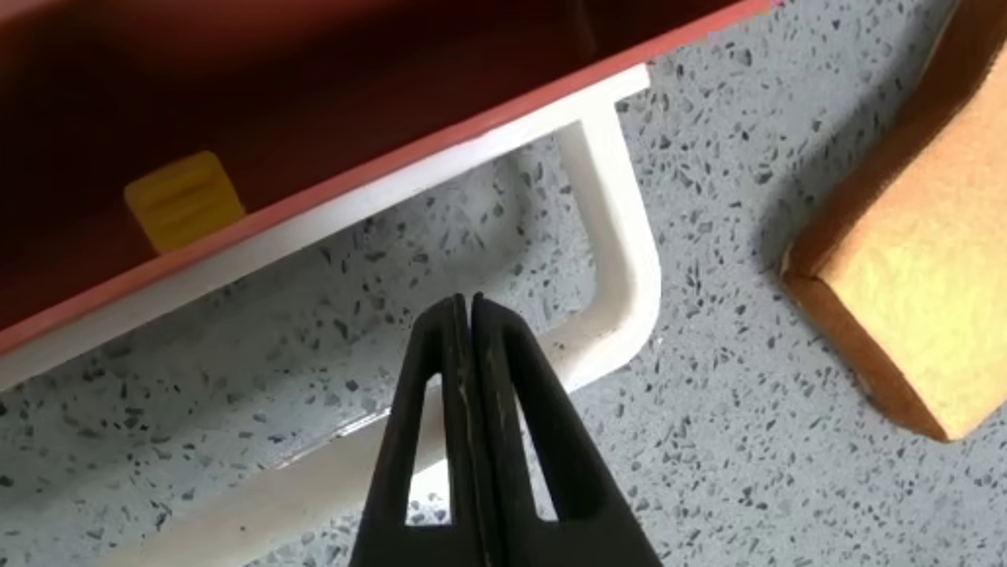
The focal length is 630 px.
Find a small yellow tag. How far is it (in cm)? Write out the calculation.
Position in the image: (180, 202)
Opposite edges: (139, 223), (227, 180)
Apparent span = sqrt((227 - 139)**2 + (223 - 180)**2) = 98 px
Physical span ~ 1.8 cm
Depth = focal length * physical span / apparent span = 630 * 1.8 / 98 = 11.6 cm
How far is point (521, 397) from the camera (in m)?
0.10
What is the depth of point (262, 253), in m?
0.11
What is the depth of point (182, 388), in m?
0.14
